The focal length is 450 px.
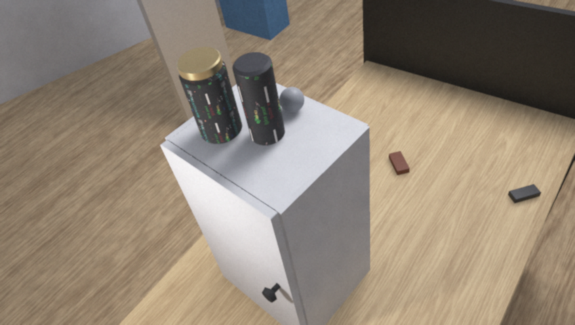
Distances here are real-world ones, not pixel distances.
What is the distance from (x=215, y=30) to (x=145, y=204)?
0.967 meters

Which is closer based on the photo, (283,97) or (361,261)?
(283,97)

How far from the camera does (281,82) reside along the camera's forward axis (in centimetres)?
270.9

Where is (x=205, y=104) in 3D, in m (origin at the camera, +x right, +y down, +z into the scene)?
(-0.114, -0.081, 0.628)

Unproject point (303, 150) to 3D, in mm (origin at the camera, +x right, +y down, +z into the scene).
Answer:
(23, -17, 658)

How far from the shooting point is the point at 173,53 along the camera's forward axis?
2.202m

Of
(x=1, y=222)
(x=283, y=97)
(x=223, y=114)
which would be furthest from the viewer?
(x=1, y=222)

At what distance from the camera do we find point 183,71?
0.598 m

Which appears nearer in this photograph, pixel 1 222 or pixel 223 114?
pixel 223 114

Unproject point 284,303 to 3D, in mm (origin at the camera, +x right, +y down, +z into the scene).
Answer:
(-5, 250, 801)

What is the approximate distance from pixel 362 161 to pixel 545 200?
1.924ft

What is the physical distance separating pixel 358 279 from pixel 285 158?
416 millimetres

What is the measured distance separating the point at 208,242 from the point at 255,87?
16.60 inches

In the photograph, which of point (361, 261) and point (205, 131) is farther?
point (361, 261)

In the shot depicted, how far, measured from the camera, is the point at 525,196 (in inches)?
40.67

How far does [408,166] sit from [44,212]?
188.8 cm

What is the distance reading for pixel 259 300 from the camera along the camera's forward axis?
92.4 cm

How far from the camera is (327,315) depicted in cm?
89.6

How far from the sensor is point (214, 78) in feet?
1.992

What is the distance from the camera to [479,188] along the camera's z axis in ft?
3.559

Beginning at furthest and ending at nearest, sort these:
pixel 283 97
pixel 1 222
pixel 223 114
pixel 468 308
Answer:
pixel 1 222, pixel 468 308, pixel 283 97, pixel 223 114

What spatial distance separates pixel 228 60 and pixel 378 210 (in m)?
1.707

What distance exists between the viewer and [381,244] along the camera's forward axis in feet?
3.337
